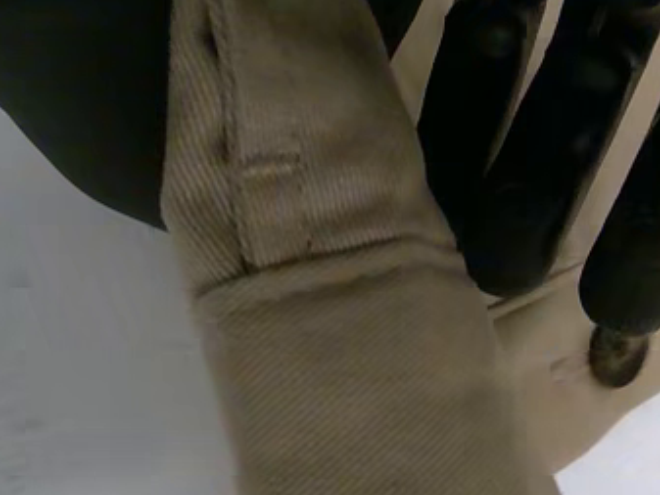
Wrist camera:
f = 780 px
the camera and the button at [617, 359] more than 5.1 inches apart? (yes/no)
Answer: Yes.
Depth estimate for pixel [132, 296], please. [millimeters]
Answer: 153 millimeters.
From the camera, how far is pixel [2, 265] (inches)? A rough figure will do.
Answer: 6 inches.
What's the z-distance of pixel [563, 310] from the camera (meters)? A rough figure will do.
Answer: 0.18 meters.
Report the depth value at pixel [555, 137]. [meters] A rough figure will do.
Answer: 0.12 meters.
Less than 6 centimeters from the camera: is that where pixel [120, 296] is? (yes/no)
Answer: No.
